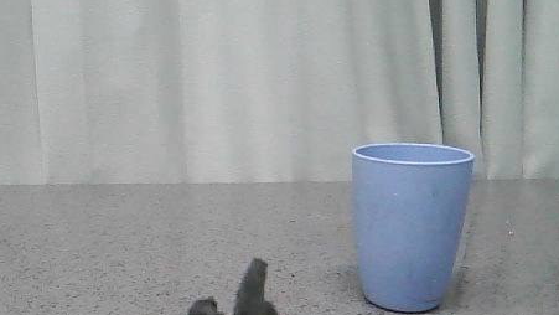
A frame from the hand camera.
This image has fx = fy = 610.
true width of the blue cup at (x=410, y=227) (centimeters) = 6.9
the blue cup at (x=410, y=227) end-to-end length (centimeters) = 12.1
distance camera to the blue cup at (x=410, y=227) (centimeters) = 38.6
